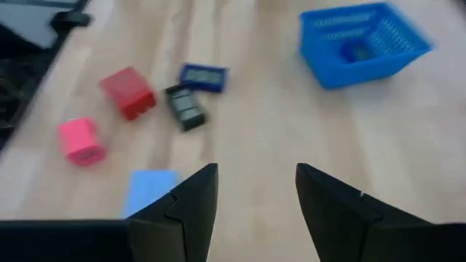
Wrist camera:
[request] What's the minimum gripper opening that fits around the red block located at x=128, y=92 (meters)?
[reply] 0.046
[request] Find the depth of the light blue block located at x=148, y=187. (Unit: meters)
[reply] 0.220
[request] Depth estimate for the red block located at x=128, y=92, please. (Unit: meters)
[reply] 0.277
